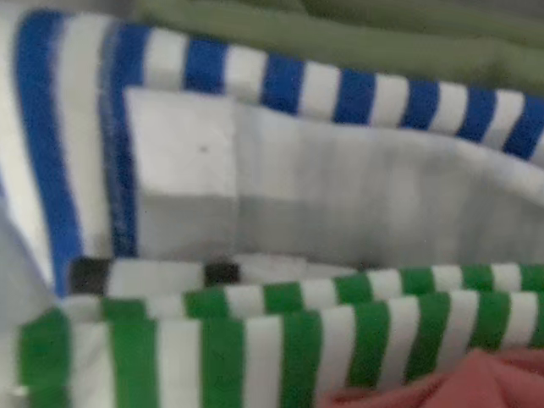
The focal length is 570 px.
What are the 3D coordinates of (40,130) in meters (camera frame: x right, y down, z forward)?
(-0.027, -0.007, 0.085)

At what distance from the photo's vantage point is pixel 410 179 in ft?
0.28

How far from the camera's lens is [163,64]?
0.08 m

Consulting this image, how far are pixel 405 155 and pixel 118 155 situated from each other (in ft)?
0.13

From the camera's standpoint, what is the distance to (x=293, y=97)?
8.4 cm

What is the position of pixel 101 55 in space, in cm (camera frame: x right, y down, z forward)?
(-1.9, -1.6, 8.3)

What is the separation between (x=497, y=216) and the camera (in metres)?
0.08

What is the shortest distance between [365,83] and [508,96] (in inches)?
0.86

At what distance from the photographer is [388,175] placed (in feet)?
0.28

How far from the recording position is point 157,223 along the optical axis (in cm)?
8.6

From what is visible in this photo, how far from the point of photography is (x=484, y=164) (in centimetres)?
8.3

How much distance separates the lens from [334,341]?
0.241ft

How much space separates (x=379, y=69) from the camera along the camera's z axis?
88 mm

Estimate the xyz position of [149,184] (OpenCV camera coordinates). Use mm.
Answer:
(-15, -2, 85)
